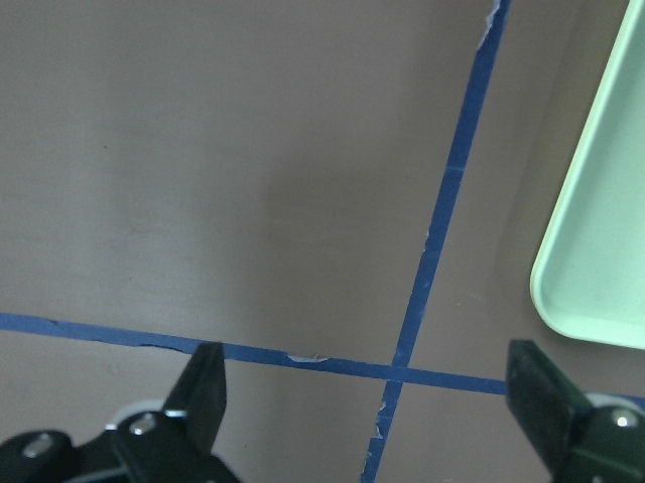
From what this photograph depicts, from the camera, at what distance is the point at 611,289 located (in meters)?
0.26

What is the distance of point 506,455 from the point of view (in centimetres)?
29.2

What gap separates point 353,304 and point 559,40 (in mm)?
161

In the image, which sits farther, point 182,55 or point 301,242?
point 301,242

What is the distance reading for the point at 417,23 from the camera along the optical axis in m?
0.21

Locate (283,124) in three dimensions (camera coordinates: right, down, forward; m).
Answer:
(-0.022, -0.054, 0.220)

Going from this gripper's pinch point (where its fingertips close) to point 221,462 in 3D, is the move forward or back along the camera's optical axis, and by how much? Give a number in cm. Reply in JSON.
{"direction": "back", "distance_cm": 8.0}

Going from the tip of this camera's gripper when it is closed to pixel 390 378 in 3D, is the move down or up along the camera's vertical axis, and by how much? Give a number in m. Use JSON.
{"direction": "down", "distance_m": 0.041}

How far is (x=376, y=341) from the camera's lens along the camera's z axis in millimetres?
261

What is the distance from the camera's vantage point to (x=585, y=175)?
235mm

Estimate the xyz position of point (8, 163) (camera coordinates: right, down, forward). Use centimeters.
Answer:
(-15.1, -3.6, 22.0)

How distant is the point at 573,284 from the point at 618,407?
94mm

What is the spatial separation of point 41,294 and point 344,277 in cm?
15.6

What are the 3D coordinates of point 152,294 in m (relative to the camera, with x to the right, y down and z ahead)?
(-0.092, 0.028, 0.244)

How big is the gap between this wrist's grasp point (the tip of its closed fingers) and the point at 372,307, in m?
0.10

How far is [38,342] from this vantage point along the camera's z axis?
0.818 ft

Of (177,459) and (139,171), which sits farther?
(139,171)

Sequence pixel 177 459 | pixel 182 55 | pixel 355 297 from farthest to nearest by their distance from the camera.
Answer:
pixel 355 297 > pixel 182 55 > pixel 177 459

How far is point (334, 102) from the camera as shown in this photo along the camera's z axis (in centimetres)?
21.8

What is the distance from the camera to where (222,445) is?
0.28 meters

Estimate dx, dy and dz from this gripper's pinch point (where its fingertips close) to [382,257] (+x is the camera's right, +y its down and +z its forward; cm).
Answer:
(1.5, -3.0, 8.5)

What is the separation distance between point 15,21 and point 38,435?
0.19 m

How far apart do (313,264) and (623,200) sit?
6.38 inches

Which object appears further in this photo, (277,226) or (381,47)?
(277,226)

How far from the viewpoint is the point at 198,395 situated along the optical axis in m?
0.12

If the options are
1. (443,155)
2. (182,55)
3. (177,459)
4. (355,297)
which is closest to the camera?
(177,459)
